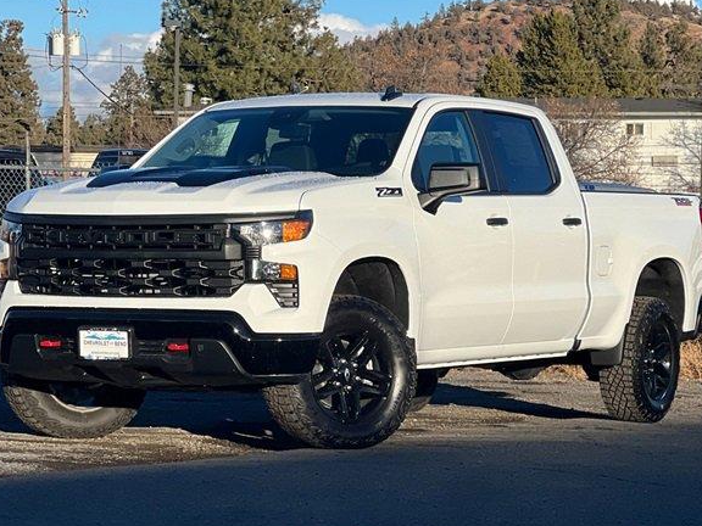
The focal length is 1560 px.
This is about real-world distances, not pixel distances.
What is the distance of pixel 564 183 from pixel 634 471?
2.57 meters

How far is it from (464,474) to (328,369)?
1015 mm

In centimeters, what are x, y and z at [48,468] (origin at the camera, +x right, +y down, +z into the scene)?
(-155, 105, 800)

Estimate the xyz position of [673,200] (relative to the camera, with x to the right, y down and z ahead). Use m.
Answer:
(2.28, -0.44, 11.08)

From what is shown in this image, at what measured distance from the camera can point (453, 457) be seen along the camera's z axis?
8.42 m

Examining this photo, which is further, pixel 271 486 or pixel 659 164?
pixel 659 164

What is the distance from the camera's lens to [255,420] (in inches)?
402

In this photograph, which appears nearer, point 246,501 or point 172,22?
point 246,501

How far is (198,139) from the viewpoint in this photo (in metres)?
9.94

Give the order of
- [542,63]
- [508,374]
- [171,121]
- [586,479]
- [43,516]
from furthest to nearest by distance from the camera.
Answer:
[542,63]
[171,121]
[508,374]
[586,479]
[43,516]

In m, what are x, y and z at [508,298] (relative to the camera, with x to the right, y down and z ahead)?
(0.95, 0.22, 9.44)

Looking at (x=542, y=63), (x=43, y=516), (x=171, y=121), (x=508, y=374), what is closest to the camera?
(x=43, y=516)

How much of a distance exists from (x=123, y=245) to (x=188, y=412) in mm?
2687

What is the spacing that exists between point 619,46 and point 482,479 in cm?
6805

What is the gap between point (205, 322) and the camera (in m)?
7.96

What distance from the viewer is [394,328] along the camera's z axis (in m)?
8.59

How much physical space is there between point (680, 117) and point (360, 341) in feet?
191

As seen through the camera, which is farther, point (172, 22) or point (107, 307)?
point (172, 22)

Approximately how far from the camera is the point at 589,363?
10.6 metres

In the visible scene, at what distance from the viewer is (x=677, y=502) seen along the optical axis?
24.2ft

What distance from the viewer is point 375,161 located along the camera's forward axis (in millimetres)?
9072

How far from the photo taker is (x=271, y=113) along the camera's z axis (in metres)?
9.76

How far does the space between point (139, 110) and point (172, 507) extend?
60471 millimetres
